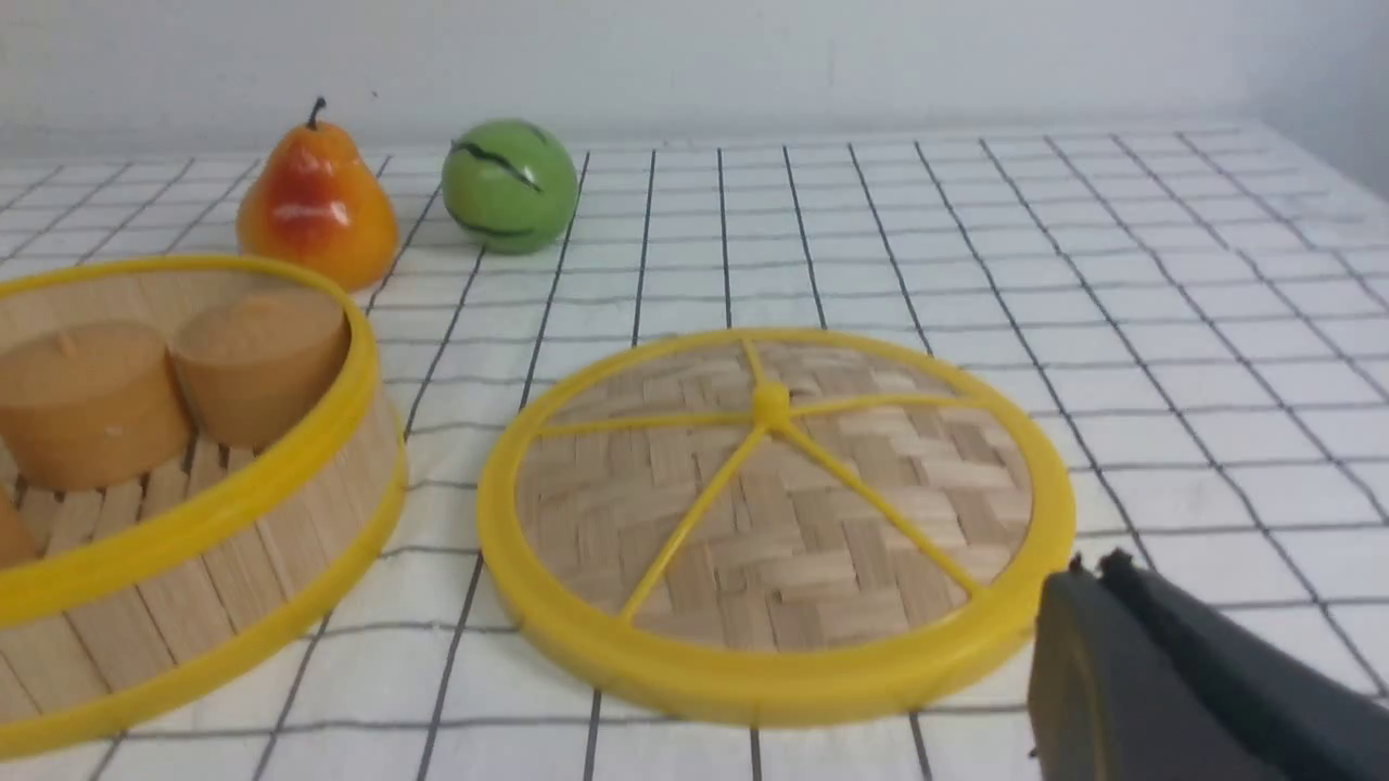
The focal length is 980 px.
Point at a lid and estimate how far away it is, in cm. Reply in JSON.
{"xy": [777, 521], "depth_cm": 33.2}
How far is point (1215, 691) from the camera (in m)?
0.086
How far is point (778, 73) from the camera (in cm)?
74.9
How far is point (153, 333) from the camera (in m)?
0.383
